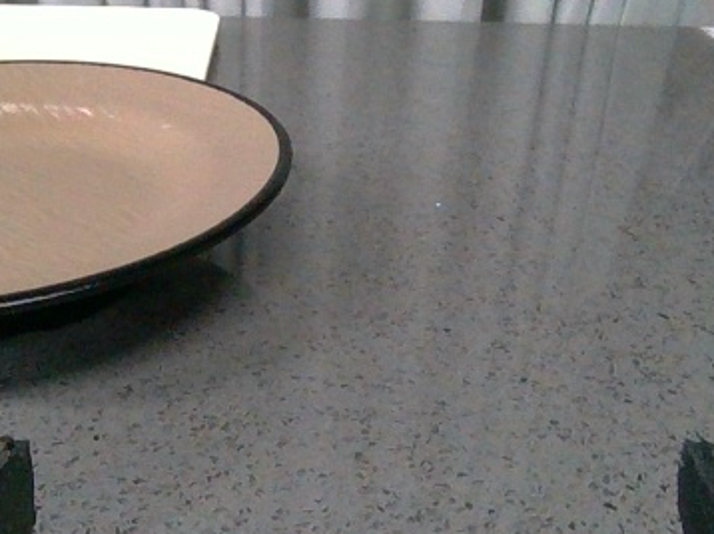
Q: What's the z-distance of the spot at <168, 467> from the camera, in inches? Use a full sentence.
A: From the viewpoint of this photo, the spot at <168, 467> is 8.3 in away.
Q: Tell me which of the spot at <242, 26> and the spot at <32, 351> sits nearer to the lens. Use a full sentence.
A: Of the spot at <242, 26> and the spot at <32, 351>, the shallower in depth is the spot at <32, 351>.
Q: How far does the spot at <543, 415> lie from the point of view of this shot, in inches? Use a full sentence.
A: The distance between the lens and the spot at <543, 415> is 9.7 in.
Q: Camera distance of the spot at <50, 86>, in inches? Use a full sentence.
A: The camera is separated from the spot at <50, 86> by 14.2 in.
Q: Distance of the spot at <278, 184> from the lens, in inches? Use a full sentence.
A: In camera coordinates, the spot at <278, 184> has a depth of 10.4 in.
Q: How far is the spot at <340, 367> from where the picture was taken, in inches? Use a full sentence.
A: The z-distance from the camera to the spot at <340, 367> is 10.2 in.
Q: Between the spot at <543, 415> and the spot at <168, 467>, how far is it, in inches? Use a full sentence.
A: From the spot at <168, 467> to the spot at <543, 415> it is 4.5 in.
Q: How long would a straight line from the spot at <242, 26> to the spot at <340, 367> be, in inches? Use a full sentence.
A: As the crow flies, the spot at <242, 26> to the spot at <340, 367> is 19.2 in.
